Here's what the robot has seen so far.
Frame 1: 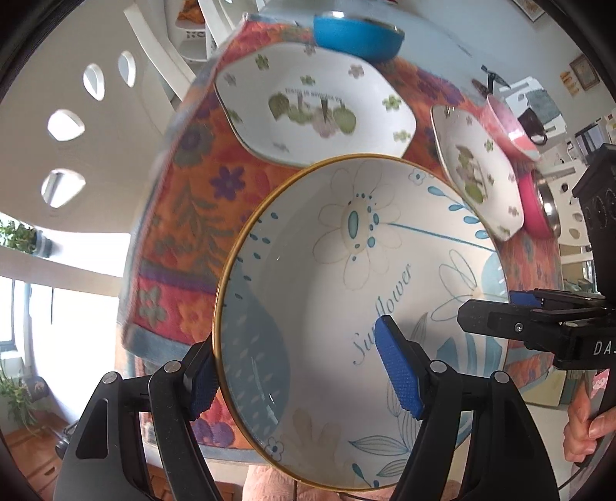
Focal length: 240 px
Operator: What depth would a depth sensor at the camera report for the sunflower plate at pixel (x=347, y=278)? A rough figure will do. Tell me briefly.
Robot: Approximately 0.14m.
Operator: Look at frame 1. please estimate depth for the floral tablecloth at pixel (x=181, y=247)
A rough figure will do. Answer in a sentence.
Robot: I'd say 0.17m.
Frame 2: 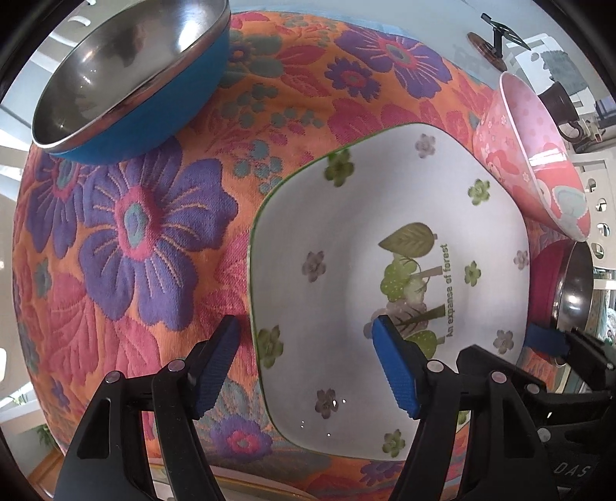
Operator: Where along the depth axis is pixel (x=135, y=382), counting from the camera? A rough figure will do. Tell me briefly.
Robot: Somewhere near 0.06m.
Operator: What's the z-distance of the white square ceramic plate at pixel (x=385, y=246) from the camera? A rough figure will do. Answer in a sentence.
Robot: I'd estimate 0.13m.
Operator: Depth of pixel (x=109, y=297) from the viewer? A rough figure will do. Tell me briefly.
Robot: 0.10m or so.
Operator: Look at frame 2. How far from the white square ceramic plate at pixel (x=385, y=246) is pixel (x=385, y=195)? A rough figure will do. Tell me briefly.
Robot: Around 0.03m, point to point.
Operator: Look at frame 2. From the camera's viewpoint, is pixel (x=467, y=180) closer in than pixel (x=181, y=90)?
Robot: no
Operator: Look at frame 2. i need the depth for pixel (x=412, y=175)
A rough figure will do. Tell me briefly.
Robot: 0.13m or so.
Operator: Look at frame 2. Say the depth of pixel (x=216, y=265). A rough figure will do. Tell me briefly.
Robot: Somewhere near 0.11m.
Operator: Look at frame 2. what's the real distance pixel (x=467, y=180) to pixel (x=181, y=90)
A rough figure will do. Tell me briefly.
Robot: Roughly 0.17m.
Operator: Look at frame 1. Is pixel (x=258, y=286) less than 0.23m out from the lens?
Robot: yes
